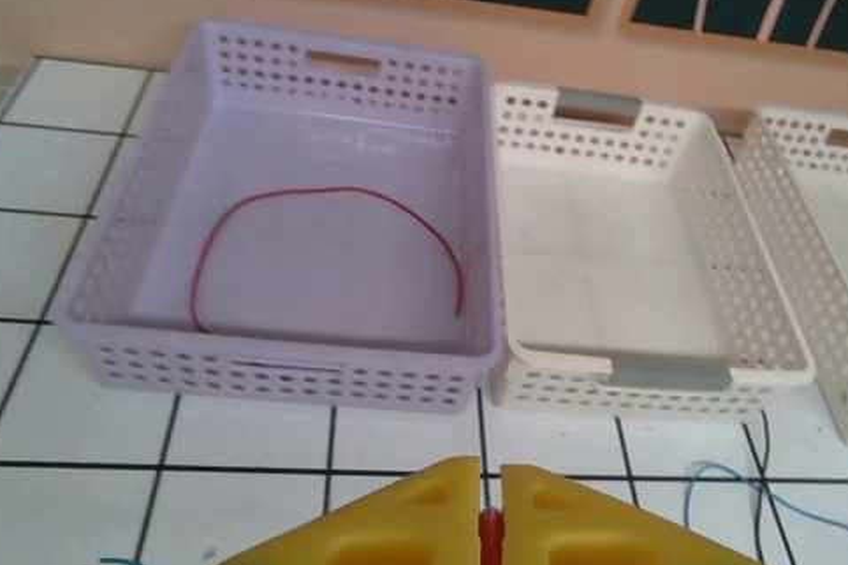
Q1. Quick one: is the lilac basket at (329, 293) under 4.6 inches wide? Write 1 for yes and 0 for no.
A1. 0

Q2. What's the distance to the lilac basket at (329, 293) from the camera position, in inches? Roughly is fine.
A2. ~21 inches

